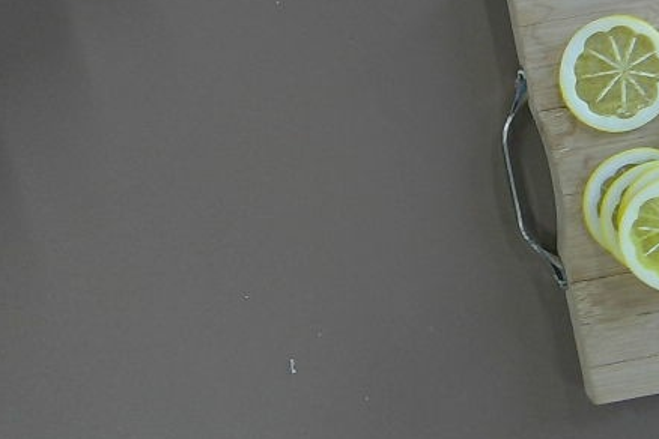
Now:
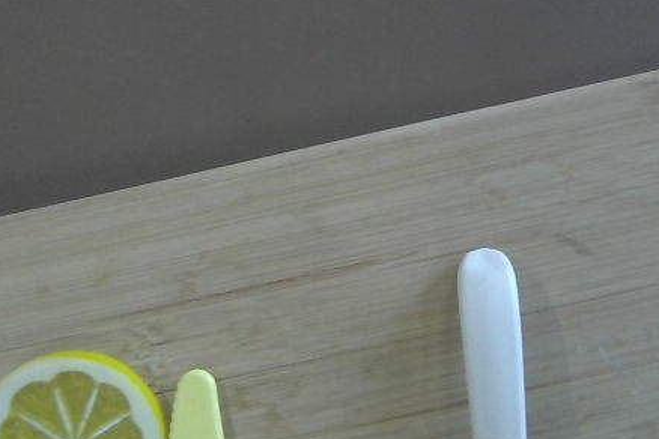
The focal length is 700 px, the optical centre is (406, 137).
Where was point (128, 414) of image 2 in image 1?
[654, 52]
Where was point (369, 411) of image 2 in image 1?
out of view
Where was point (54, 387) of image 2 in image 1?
[610, 35]
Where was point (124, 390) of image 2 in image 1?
[652, 38]
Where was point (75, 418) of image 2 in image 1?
[623, 53]
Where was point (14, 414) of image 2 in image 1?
[586, 50]
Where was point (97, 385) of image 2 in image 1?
[635, 35]
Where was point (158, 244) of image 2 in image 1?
out of view
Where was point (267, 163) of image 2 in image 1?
out of view
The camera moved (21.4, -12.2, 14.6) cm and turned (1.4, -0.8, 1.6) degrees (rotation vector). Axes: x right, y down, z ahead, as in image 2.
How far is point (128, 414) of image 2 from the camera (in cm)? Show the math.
In image 1: (654, 52)
Lens distortion: small
Without the rotation = (654, 52) rotated by (-1.4, 0.8, -1.6) degrees = (662, 62)
Shift in x = 662 - 128 = 534 px
Pixels from centre = 662 - 406 = 256 px
Depth = (focal length · move right - pixels from centre · move ahead) / shift = (700 · 21.4 - 256 · 14.6) / 534 = (14980 - 3737.6) / 534 = 11242.4 / 534 = 21.1 cm
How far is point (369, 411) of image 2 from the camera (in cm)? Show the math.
In image 1: out of view, so can't triangulate
Depth ≈ 21.4 cm
